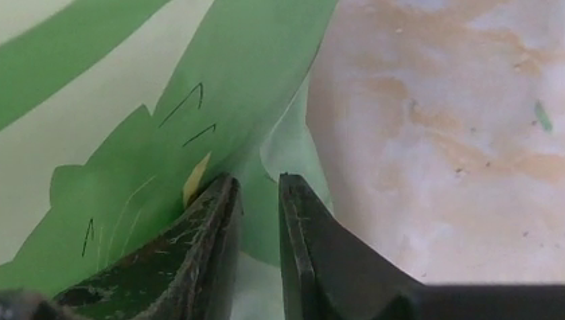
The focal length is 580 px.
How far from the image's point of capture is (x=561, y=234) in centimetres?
16.3

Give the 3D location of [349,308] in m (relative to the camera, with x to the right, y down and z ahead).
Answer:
(0.007, 0.017, 0.068)

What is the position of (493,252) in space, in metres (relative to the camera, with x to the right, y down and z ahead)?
(0.062, 0.027, 0.176)

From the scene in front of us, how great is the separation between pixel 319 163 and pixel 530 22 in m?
0.082

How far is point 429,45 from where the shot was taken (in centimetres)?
16.7

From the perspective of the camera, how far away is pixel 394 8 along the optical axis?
0.557 feet

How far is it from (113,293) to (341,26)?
0.419 ft

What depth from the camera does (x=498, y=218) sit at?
0.172 meters

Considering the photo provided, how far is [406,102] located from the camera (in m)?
0.177

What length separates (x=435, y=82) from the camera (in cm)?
17.0

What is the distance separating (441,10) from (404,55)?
18 millimetres

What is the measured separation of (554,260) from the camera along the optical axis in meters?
0.166

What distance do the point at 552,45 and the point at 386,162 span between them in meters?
0.061

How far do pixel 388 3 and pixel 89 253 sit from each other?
108 millimetres

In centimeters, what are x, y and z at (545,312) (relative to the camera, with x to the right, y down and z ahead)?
(1.5, 0.9, 3.5)

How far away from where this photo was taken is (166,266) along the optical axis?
88 mm

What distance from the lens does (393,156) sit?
185 millimetres
